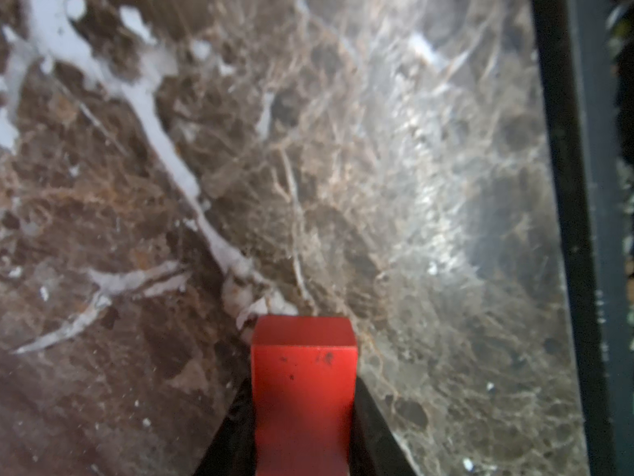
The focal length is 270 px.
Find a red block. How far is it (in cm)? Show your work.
Position in the image: (303, 350)
Edge pixels: (253, 402), (353, 402)
Apparent size = 353 - 253 = 100 px
True size ≈ 2.9 cm
Distance from the camera = focal length × true size / apparent size = 270 × 2.9 / 100 = 7.8 cm
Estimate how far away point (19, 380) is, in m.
0.101
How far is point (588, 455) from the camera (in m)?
0.101
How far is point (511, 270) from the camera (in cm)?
8.3
